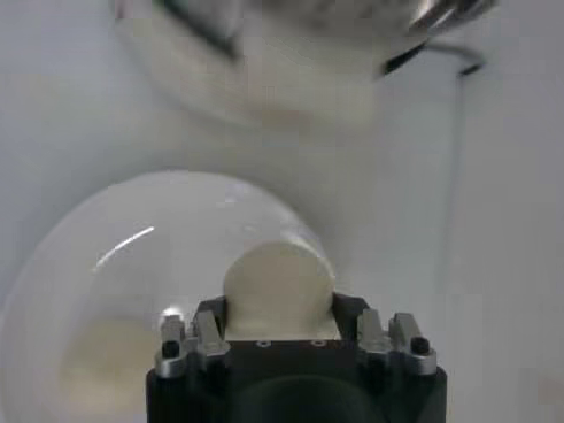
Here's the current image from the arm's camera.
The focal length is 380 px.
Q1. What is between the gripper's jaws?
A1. A pale, rounded object

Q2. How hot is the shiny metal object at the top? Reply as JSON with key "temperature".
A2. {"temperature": "can't tell from the photo"}

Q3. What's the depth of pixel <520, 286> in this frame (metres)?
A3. Close to 0.505 meters.

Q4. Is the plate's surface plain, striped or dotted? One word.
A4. Plain

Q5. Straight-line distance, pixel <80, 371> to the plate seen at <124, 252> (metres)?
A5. 0.108 meters

